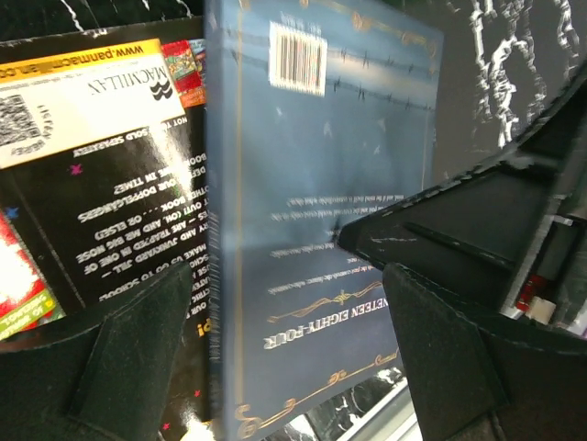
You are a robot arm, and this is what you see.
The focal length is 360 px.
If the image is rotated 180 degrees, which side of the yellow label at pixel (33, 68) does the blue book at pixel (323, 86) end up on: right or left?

left

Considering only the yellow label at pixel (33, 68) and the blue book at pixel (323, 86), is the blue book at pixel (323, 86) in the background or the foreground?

the background

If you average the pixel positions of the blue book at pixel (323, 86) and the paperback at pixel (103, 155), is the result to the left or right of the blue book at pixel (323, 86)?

left

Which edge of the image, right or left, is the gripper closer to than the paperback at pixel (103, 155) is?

right

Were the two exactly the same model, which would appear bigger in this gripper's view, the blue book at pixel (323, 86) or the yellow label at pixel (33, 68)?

the yellow label

